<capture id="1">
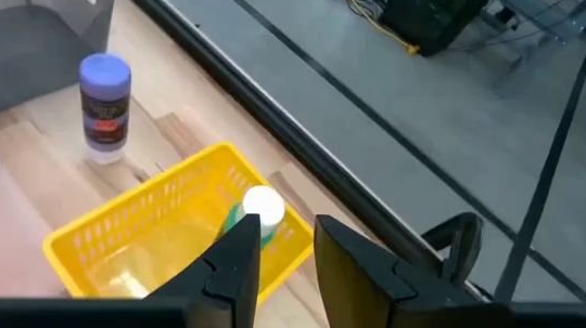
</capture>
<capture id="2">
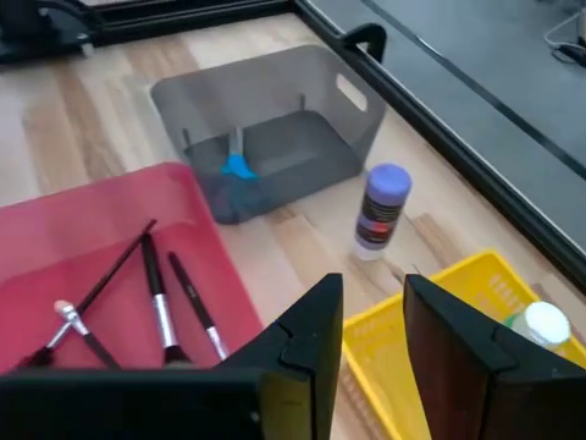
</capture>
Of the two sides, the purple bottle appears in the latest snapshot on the right.
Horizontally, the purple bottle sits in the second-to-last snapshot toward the left.
